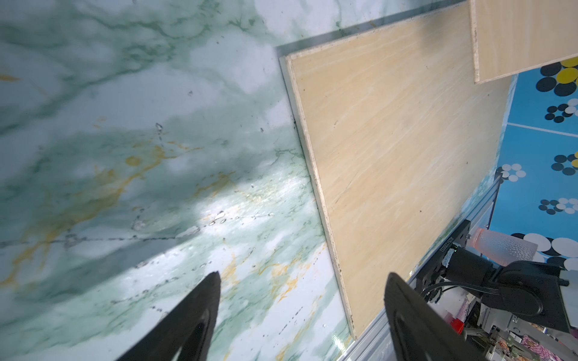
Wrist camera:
Give the two-axis move, ignoring depth, that centers the gripper on the plywood board seen at (x=400, y=125). I need it in cm. No need to be exact.
Answer: right 10 / up 4
how far forward along the gripper's axis is the plywood board seen at (x=400, y=125) relative to the finger tips
I need it in cm. No need to be exact. Number only.
Answer: 13
